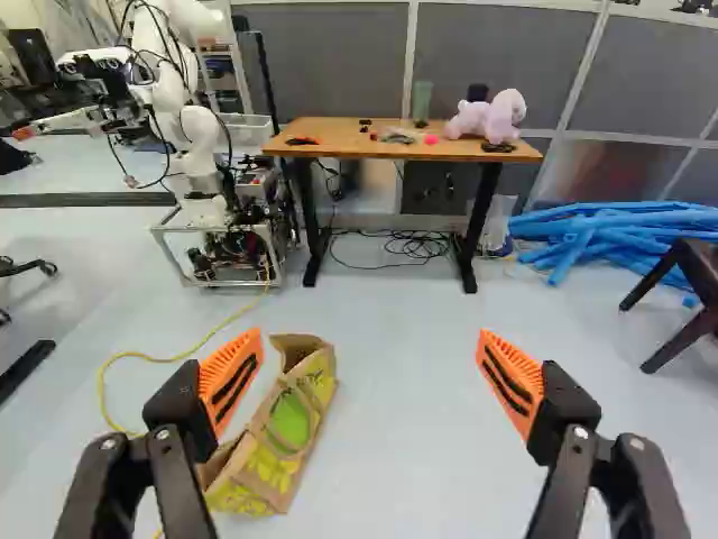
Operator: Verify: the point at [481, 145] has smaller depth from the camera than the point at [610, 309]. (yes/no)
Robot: Yes.
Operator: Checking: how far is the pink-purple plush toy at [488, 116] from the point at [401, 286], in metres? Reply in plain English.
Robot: They're about 0.83 meters apart.
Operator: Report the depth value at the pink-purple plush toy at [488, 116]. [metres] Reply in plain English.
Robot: Roughly 1.04 meters from the viewpoint.
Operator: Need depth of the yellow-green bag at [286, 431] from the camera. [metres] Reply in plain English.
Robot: The depth is 0.78 meters.
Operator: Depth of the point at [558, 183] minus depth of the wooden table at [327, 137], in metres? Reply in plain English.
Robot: It's 0.55 meters farther away.
